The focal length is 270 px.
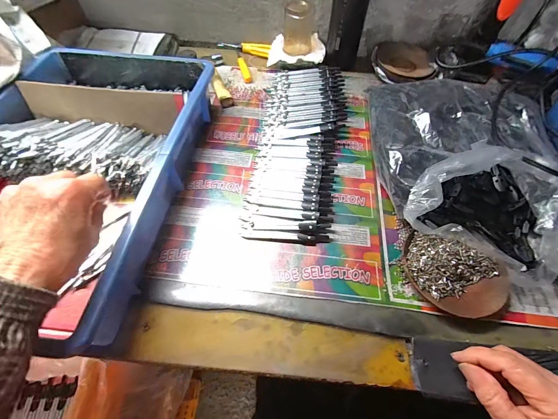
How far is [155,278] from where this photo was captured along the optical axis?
32.0 cm

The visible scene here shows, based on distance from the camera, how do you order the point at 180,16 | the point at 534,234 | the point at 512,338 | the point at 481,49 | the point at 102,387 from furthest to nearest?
1. the point at 180,16
2. the point at 481,49
3. the point at 102,387
4. the point at 534,234
5. the point at 512,338

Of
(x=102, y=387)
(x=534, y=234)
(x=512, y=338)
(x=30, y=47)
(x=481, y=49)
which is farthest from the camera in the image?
(x=481, y=49)

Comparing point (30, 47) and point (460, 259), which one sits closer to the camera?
point (460, 259)

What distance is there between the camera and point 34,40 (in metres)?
0.446

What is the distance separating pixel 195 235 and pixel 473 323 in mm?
346

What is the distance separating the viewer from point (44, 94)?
0.406 meters

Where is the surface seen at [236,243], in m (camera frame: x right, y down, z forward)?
(-0.055, 0.044, 0.352)

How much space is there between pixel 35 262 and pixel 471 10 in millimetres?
762

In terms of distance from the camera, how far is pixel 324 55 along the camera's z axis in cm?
56.4

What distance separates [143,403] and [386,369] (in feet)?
1.556

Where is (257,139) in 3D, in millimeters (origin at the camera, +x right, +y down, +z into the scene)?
(-37, -118, 456)

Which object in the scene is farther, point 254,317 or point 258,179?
point 258,179

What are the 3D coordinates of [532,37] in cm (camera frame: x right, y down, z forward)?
(50.9, -34.4, 54.4)

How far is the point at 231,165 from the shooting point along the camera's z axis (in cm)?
42.4

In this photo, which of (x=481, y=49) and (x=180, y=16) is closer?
(x=481, y=49)

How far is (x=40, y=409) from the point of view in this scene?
0.503 meters

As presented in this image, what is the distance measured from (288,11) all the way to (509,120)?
0.425 m

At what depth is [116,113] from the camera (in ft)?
1.380

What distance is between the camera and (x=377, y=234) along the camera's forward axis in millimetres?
360

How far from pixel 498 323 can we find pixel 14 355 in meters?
0.429

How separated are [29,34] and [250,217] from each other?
484 millimetres

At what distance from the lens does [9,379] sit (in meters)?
0.171
